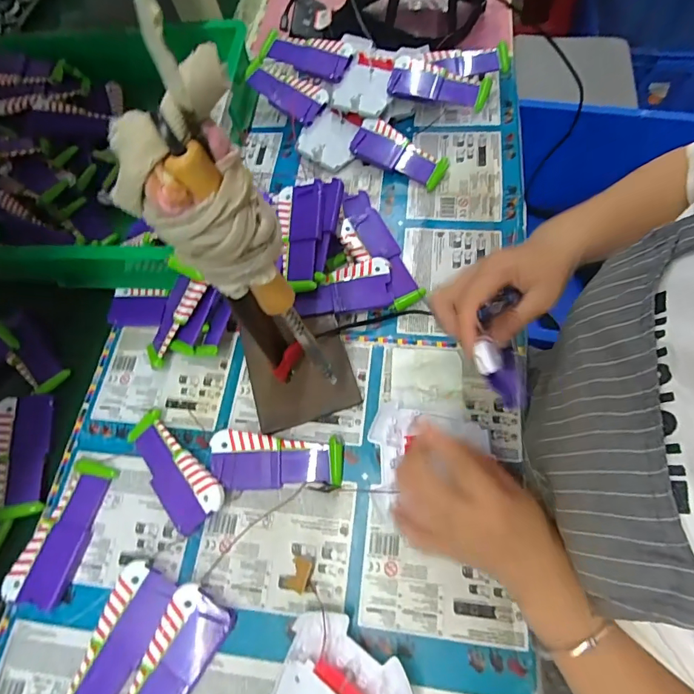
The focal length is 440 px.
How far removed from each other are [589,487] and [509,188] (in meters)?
0.36

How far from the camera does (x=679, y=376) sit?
0.754ft

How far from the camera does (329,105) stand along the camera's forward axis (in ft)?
1.76

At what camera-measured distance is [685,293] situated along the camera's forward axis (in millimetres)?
240

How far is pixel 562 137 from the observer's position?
799 mm

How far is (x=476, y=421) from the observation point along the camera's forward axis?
0.41 meters

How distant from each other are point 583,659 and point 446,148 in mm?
509

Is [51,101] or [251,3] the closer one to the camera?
[51,101]

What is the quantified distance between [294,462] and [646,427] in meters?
0.28

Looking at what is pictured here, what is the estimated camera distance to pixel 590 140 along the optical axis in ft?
2.65

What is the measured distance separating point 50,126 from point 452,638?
718 millimetres

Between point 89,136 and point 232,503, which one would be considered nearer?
point 232,503

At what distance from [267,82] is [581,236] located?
432mm

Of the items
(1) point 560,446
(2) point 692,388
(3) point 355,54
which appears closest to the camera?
(2) point 692,388

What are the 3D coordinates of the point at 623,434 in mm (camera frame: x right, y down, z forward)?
(157, 49, 247)

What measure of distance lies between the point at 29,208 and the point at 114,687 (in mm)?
510

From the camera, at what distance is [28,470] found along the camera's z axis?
1.452ft

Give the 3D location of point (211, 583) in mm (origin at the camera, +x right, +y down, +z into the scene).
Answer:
(-115, 201, 390)

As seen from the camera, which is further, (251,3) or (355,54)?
(251,3)

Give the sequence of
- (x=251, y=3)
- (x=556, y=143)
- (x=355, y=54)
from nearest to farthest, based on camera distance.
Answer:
(x=355, y=54) < (x=251, y=3) < (x=556, y=143)

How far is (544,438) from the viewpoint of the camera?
31.3cm

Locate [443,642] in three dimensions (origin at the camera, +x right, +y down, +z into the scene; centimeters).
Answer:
(7.7, 23.2, 35.6)

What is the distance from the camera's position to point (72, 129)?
556 millimetres
